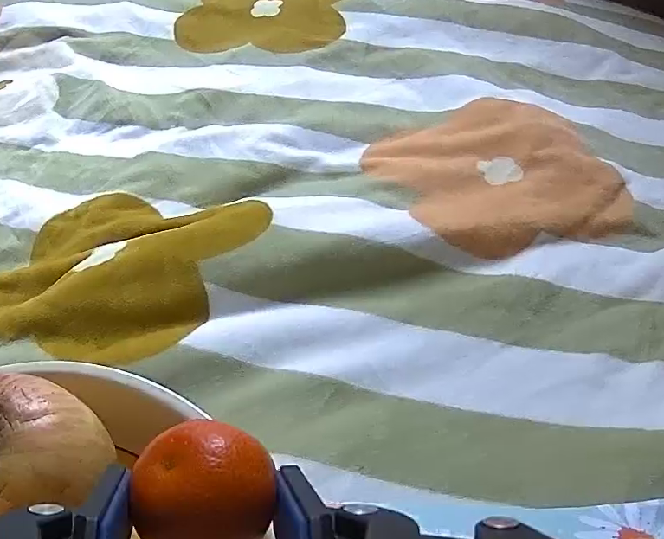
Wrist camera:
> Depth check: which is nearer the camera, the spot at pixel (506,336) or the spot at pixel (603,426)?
the spot at pixel (603,426)
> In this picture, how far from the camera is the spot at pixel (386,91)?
roughly 30.3 inches
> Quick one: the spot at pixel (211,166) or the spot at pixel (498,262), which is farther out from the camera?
the spot at pixel (211,166)
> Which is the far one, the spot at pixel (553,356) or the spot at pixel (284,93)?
the spot at pixel (284,93)
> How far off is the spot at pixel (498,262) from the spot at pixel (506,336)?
roughly 3.3 inches
